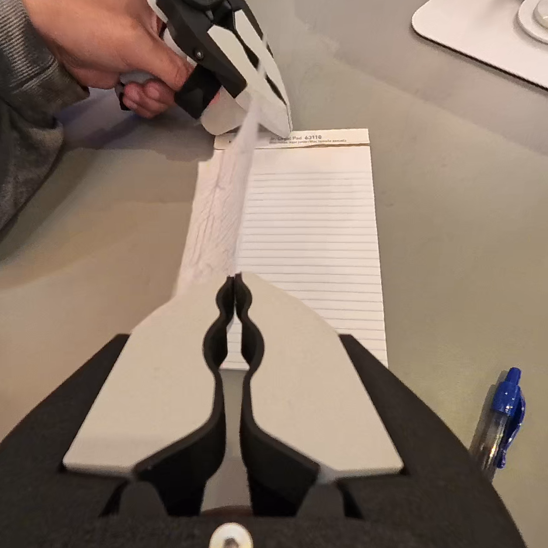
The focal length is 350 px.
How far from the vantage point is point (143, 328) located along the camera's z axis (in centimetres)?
9.2

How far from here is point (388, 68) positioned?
35.1cm

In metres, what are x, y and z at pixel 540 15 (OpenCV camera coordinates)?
(0.224, -0.217, 0.353)

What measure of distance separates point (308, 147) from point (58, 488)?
0.296m

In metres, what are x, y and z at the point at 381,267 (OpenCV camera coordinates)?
(0.071, -0.002, 0.253)

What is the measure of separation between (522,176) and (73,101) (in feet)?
1.146

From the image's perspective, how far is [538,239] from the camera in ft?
0.854

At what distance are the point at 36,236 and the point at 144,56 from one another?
0.527 feet

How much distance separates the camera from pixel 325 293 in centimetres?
24.3

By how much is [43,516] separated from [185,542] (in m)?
0.025

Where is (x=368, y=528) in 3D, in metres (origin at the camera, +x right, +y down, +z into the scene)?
(0.013, 0.037, 0.050)

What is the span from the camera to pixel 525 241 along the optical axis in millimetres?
259

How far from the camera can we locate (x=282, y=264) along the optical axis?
255 mm

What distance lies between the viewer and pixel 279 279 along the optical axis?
0.817ft

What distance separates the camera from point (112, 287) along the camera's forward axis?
0.815 feet

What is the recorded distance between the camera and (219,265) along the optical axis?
0.262m
